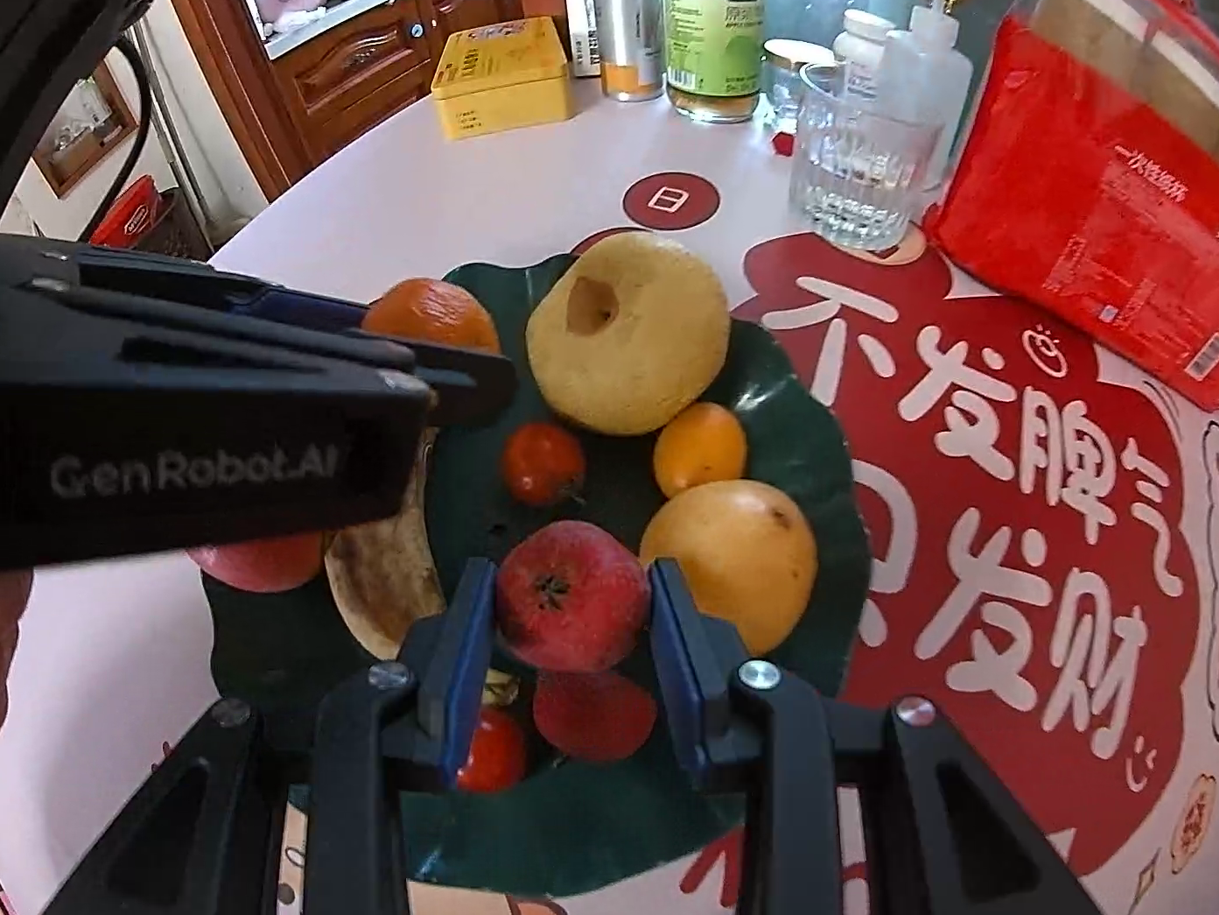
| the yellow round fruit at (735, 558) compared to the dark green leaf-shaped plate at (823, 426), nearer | yellow round fruit |
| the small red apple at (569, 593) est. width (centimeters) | 3.2 |
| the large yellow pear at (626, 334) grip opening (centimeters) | 6.3 |
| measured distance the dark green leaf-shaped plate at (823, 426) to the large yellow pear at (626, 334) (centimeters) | 7.9 |
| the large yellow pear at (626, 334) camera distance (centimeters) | 15.9 |
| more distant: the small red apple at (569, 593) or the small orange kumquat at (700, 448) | small orange kumquat |
